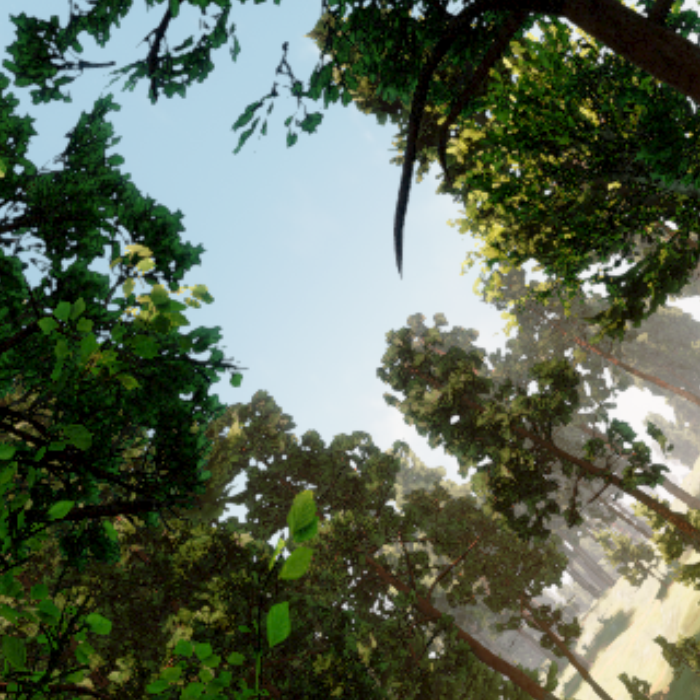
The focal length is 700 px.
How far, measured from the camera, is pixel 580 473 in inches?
1243

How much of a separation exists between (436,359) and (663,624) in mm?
43131

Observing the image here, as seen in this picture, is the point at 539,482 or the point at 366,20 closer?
the point at 366,20

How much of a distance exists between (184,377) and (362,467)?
36.4 metres

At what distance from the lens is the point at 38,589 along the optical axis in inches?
181

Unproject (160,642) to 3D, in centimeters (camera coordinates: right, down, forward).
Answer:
(-865, 1393, 3420)

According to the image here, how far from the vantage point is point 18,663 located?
4552 millimetres

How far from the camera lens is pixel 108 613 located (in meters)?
31.2

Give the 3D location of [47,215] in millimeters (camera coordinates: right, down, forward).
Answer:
(-4836, -2163, 12500)

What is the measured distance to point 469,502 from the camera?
51.8 meters

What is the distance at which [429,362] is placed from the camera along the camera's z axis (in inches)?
1426

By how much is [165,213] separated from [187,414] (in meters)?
4.86

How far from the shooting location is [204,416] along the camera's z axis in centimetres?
1670

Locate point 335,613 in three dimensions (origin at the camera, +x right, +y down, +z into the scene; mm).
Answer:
(-554, 15267, 40157)

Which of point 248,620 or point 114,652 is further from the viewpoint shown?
point 114,652

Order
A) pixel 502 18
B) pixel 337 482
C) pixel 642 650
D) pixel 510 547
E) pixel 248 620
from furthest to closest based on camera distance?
1. pixel 642 650
2. pixel 510 547
3. pixel 337 482
4. pixel 248 620
5. pixel 502 18

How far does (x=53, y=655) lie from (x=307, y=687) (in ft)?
72.4

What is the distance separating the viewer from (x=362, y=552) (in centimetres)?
4009

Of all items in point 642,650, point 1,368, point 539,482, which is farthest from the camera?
point 642,650

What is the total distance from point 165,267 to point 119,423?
3685 millimetres

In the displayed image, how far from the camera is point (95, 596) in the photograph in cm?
3086

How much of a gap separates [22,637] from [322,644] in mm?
19357

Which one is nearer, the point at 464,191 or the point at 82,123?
the point at 82,123
